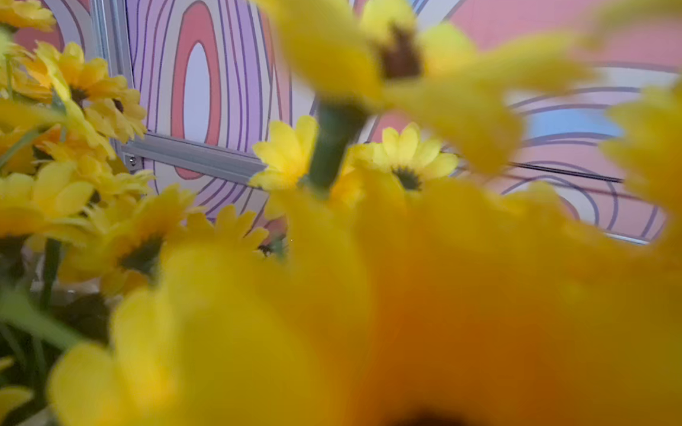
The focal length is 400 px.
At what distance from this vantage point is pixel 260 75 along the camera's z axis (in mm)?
490

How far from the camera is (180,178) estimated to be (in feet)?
2.01

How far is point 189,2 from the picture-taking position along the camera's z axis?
512 mm

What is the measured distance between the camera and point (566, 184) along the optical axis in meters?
0.34

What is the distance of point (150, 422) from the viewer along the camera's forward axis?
0.175 feet

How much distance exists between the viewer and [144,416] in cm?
5.6

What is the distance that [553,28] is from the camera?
12.48 inches

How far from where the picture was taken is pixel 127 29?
580 millimetres

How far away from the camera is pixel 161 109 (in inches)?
23.29
